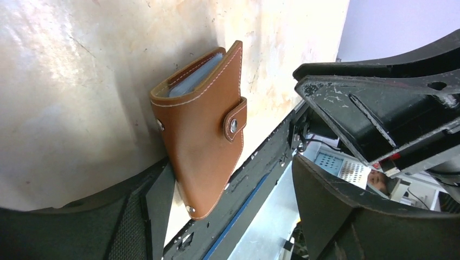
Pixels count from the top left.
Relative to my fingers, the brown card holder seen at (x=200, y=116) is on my left.
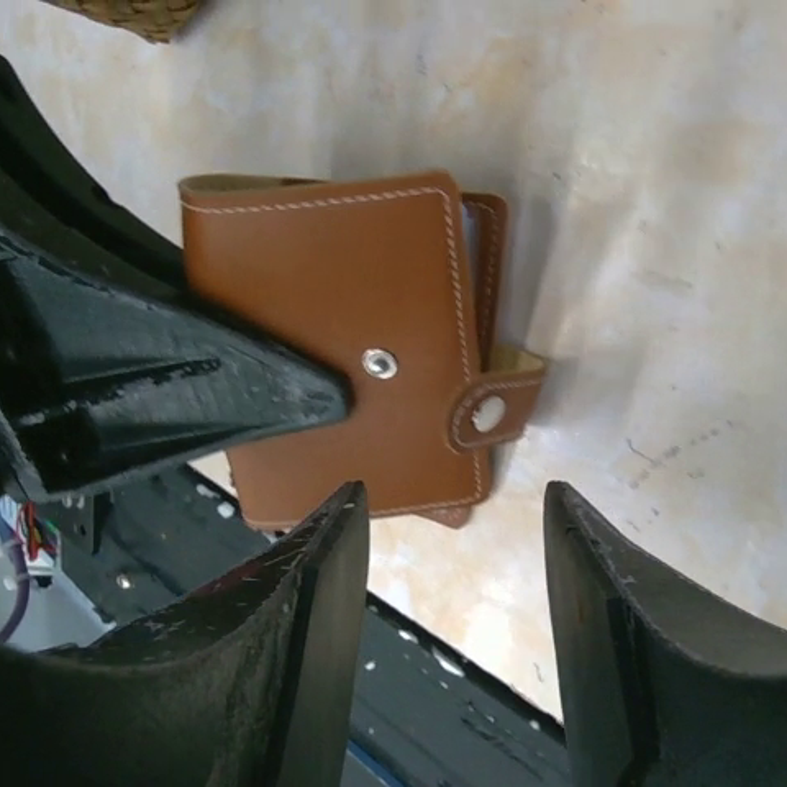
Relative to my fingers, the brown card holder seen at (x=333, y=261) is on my left.
